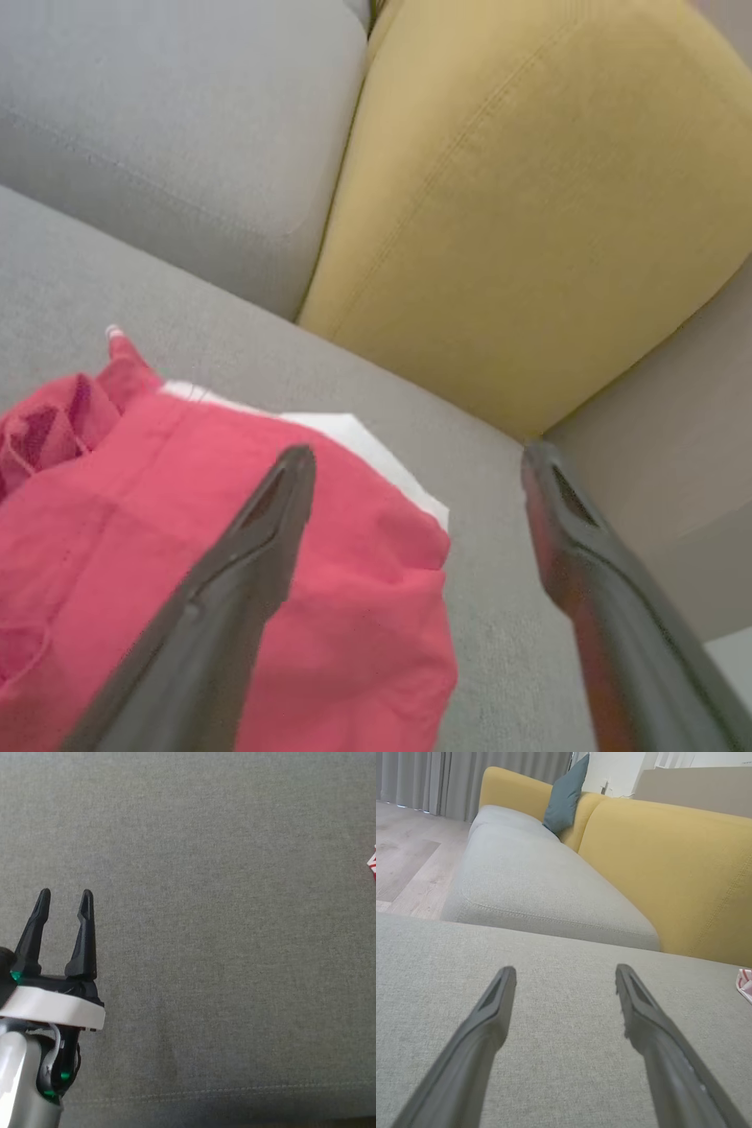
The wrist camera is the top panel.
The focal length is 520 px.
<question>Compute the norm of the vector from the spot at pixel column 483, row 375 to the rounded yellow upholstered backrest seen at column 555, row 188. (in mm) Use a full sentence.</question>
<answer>The Euclidean distance from the spot at pixel column 483, row 375 to the rounded yellow upholstered backrest seen at column 555, row 188 measures 191 mm.</answer>
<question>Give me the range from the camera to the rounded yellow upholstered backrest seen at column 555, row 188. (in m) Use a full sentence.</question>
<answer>Looking through the camera, the rounded yellow upholstered backrest seen at column 555, row 188 is about 0.394 m away.</answer>
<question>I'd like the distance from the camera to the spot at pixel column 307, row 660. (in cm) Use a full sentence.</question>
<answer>The spot at pixel column 307, row 660 is at a depth of 15.9 cm.</answer>
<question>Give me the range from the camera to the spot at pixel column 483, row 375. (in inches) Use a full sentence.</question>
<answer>The camera is separated from the spot at pixel column 483, row 375 by 20.4 in.</answer>
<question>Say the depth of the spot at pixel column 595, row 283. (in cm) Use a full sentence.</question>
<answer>The camera sees the spot at pixel column 595, row 283 at a depth of 44.2 cm.</answer>
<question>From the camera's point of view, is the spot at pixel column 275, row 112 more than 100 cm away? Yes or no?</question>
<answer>No</answer>
